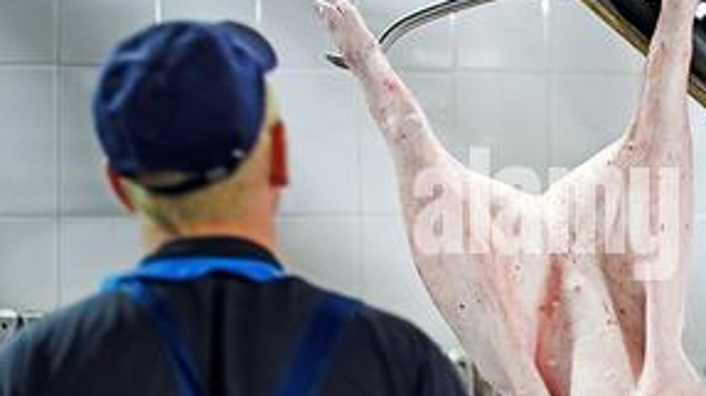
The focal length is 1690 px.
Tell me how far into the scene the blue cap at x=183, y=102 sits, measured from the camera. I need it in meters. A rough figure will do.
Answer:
Roughly 1.99 meters
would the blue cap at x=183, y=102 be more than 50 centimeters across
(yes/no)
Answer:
No
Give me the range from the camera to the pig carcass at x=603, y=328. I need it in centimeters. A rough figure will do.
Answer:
Roughly 256 centimeters
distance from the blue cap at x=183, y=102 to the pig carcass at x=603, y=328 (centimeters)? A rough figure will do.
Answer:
Roughly 82 centimeters
